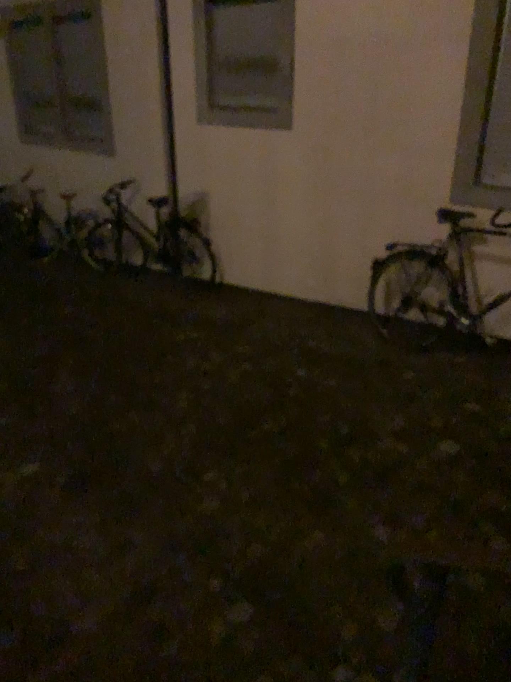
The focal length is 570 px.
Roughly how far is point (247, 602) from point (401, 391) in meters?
1.85

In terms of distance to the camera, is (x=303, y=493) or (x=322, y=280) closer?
(x=303, y=493)

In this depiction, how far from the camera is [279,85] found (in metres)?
4.59

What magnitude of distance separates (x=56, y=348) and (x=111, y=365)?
0.58m

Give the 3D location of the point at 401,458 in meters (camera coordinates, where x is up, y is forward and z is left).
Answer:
(-0.63, 2.91, -0.75)

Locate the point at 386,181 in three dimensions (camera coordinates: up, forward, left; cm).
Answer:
(112, 422, -97)

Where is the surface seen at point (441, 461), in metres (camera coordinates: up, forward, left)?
(-0.64, 2.88, -0.94)

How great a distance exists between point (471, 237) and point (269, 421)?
1.93 m

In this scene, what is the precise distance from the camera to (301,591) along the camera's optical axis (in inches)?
84.2

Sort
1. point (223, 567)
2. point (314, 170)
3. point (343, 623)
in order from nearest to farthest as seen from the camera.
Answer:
point (343, 623) < point (223, 567) < point (314, 170)

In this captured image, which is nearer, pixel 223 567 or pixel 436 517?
pixel 223 567

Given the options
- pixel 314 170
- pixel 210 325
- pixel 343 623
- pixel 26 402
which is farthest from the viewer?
pixel 210 325

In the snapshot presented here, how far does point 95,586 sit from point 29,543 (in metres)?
0.44

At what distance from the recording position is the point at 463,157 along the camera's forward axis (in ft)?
12.5

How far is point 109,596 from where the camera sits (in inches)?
85.2

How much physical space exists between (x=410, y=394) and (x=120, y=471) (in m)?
1.79

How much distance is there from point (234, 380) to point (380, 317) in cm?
144

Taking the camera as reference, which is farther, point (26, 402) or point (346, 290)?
point (346, 290)

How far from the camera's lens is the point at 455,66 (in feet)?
12.0

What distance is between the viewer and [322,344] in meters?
4.36

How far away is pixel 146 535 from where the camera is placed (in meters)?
2.47

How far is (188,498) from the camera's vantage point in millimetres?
2697

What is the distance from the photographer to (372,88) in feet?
13.4
